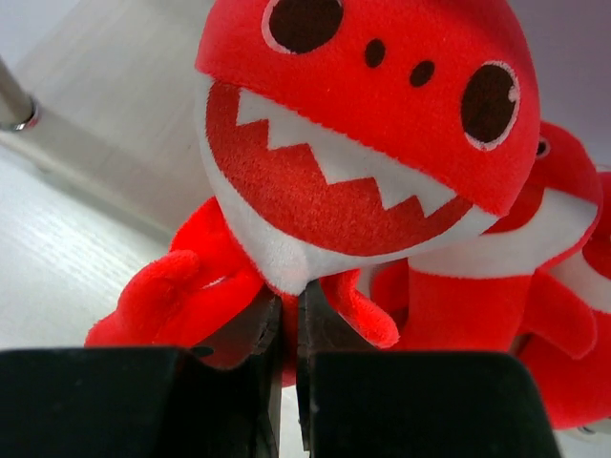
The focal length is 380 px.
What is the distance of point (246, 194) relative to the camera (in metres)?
0.109

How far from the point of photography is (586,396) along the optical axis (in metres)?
0.239

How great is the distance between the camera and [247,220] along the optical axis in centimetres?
11.2

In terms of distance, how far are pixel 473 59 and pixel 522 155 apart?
0.031 m

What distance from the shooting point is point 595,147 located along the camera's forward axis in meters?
0.340

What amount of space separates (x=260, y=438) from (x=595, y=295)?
0.824 feet

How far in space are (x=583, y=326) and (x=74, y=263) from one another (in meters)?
0.323

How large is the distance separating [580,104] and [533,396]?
1.297 ft

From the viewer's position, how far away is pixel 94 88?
0.248m

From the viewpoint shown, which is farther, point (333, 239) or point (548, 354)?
point (548, 354)

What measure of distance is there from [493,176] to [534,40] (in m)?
0.285

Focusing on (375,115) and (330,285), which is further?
(330,285)

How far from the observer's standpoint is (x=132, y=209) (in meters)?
0.234

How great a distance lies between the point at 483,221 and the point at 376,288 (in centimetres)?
15.3

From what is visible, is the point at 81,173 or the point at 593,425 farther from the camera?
the point at 593,425

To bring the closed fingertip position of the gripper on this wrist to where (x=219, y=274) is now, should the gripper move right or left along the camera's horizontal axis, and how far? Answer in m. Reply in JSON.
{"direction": "left", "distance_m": 0.027}

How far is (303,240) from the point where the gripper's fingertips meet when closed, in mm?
42

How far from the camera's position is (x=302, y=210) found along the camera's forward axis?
10.8cm

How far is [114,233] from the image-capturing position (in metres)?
0.287

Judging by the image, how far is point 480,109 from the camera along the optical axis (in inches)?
3.94

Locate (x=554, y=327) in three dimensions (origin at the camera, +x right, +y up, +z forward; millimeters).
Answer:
(130, -51, 197)

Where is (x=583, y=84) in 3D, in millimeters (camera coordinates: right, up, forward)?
(237, 127, 321)

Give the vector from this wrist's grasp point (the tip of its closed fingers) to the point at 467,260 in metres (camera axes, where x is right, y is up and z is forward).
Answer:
(0.090, 0.004, 0.050)

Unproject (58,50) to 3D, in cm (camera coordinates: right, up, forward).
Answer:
(-16.6, 12.1, 24.9)

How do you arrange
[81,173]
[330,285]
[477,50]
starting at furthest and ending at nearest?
[81,173] → [330,285] → [477,50]

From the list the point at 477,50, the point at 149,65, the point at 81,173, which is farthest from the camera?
the point at 149,65

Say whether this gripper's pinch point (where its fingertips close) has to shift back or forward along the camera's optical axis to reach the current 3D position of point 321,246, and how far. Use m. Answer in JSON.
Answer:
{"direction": "back", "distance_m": 0.037}
